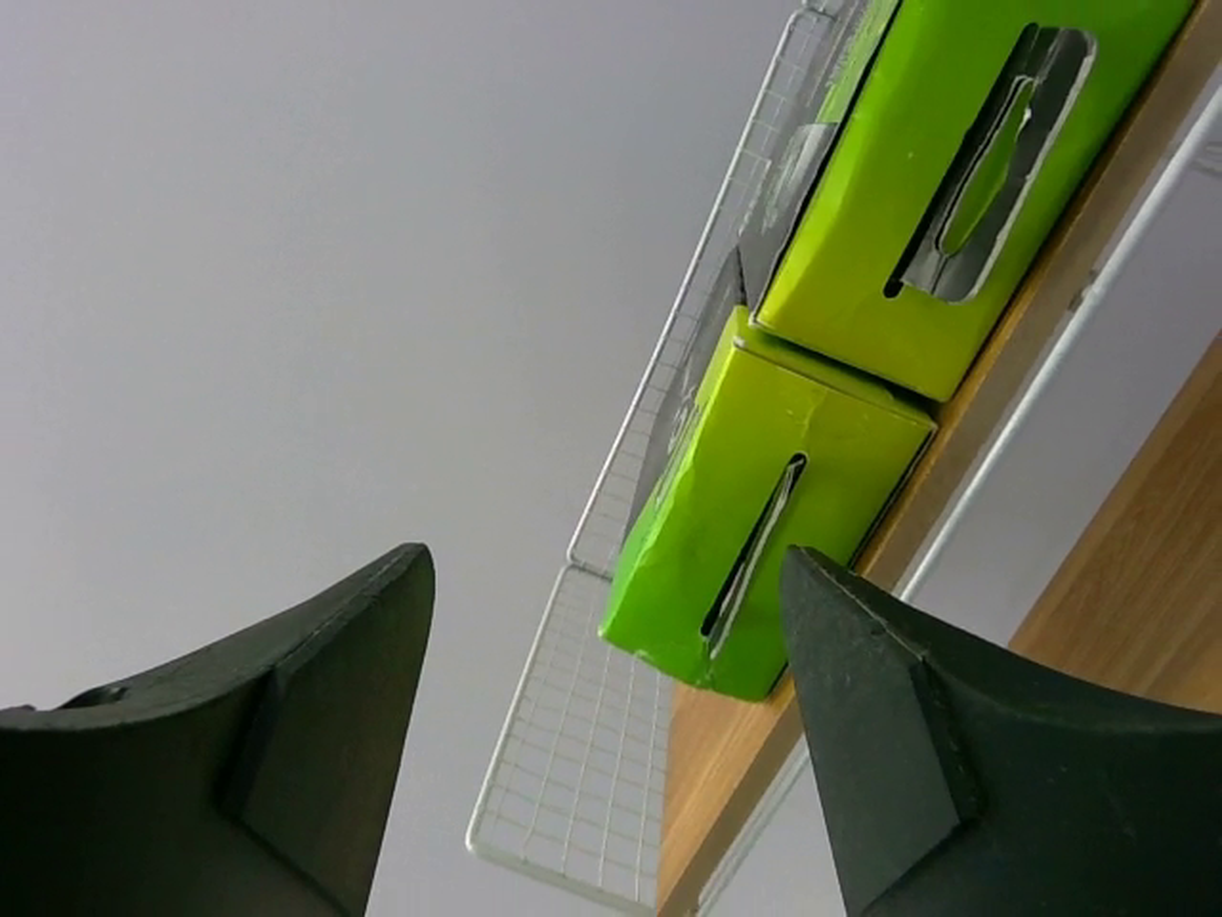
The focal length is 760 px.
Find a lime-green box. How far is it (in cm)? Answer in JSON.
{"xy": [795, 447], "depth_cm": 18.6}
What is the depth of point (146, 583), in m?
0.523
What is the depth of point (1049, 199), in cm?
16.1
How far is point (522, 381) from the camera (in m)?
0.446
